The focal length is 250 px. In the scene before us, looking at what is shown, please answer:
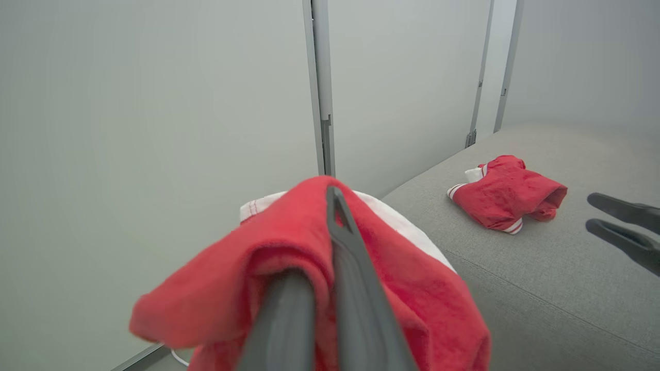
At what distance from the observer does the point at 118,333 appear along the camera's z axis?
53.0 centimetres

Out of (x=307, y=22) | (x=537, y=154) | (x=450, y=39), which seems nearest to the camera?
(x=307, y=22)

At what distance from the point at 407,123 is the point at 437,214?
626 mm

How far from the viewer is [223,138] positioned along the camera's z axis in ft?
1.879

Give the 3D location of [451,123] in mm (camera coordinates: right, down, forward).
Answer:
(641, -282, 1319)

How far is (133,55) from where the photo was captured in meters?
0.428

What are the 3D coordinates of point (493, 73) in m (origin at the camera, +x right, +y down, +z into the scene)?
(0.886, -0.564, 1.340)

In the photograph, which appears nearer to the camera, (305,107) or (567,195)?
(567,195)

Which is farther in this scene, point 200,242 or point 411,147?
point 411,147

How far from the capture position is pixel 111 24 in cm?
39.5

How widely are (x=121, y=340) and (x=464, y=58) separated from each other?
161.2 centimetres

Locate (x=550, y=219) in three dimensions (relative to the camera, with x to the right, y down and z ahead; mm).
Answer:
(399, 76, 442)

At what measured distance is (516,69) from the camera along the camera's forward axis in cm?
125.8

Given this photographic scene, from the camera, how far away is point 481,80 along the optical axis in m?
1.398

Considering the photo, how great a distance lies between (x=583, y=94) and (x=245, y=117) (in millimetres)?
1430

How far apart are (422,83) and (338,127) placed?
0.479 meters

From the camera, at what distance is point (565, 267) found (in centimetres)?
35.7

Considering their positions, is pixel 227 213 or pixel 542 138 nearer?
pixel 227 213

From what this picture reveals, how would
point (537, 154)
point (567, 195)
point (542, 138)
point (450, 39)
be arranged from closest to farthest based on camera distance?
point (567, 195) → point (537, 154) → point (542, 138) → point (450, 39)

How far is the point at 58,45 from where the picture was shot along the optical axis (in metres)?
0.361

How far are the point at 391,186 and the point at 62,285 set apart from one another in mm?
1041

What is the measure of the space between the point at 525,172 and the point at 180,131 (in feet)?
2.150

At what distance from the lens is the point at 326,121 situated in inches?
30.32
